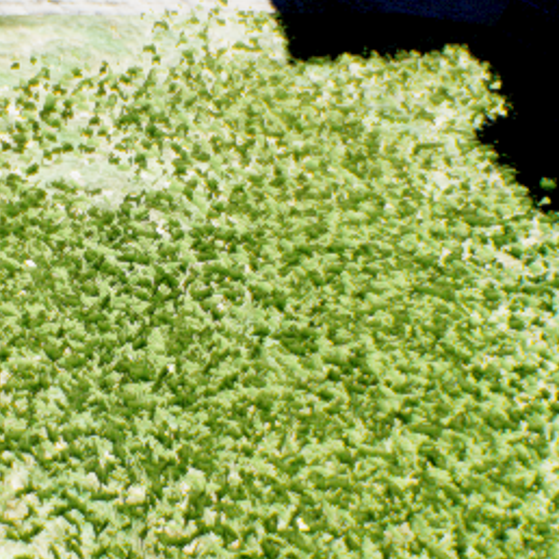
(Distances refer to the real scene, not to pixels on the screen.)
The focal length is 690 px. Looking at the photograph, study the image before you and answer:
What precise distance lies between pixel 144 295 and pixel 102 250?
0.50 m

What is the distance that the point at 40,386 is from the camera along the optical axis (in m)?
3.69

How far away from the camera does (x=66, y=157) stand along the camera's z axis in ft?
17.5

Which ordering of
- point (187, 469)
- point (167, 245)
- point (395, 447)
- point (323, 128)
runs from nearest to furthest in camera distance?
point (187, 469)
point (395, 447)
point (167, 245)
point (323, 128)

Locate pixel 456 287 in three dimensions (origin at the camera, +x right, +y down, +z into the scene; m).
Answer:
(1.30, 0.05, 5.83)

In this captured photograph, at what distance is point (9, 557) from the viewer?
10.1ft

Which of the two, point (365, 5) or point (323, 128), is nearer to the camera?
point (323, 128)

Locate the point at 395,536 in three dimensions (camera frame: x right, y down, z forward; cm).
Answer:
(56, 133, 384)

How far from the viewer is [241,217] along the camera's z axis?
217 inches

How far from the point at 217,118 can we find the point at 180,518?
4494mm

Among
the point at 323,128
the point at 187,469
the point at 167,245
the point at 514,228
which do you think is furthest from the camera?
the point at 323,128

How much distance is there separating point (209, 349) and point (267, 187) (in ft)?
6.99

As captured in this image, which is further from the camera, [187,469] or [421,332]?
[421,332]

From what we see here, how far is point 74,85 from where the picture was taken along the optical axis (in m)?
6.53

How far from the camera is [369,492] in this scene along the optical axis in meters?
3.95

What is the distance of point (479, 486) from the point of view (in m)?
4.23

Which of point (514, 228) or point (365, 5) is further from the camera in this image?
point (365, 5)

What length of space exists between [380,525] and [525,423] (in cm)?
149

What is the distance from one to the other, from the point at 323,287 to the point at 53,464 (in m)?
2.41

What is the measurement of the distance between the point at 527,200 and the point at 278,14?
13.0ft

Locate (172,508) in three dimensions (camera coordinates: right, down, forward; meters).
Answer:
(-0.55, 1.14, 3.46)

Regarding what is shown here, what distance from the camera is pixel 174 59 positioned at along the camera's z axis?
25.4ft

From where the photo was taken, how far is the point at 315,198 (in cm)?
612
